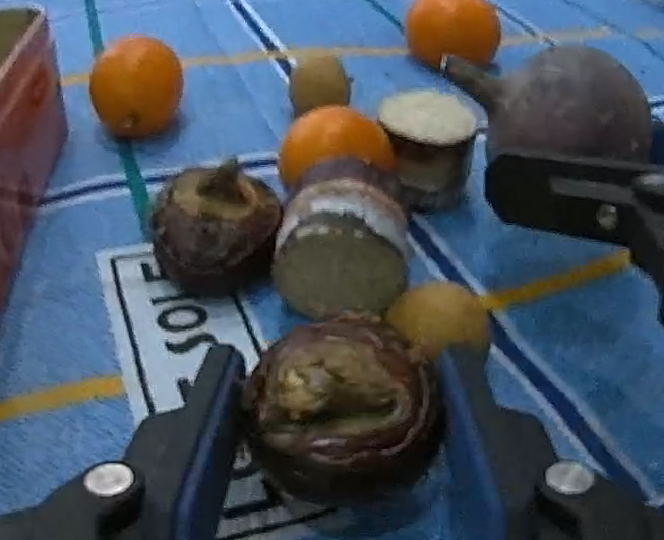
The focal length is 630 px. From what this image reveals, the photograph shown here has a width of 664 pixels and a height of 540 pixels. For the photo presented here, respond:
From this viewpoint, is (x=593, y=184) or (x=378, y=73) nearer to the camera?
(x=593, y=184)

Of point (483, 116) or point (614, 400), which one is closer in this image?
point (614, 400)

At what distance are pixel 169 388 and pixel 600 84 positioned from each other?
5.12 inches

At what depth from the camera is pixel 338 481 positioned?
104 millimetres

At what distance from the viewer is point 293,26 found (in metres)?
0.297

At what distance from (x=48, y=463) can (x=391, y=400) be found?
0.079m

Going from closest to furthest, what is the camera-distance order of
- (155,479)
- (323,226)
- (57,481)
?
(155,479)
(57,481)
(323,226)

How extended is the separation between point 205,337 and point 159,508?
0.080m

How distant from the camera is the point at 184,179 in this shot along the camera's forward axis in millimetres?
168

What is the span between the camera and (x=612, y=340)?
0.163 metres

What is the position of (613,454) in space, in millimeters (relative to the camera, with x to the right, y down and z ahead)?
(68, 46, 135)

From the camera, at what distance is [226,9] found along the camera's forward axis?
30.5cm

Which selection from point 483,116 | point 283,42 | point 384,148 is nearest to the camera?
point 384,148

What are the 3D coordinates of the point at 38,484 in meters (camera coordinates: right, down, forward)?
(-0.065, 0.049, 0.121)

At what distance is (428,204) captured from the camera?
0.199 meters

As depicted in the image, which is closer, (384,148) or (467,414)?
(467,414)

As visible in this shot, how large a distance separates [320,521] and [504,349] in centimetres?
6.8

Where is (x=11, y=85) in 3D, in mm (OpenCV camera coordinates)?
(-95, -52, 160)

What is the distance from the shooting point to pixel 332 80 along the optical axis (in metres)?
0.226

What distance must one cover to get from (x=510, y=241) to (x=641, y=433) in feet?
0.254

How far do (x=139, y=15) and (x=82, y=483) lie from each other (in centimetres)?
27.9

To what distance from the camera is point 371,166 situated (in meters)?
0.164

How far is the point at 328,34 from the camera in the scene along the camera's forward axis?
0.959 ft
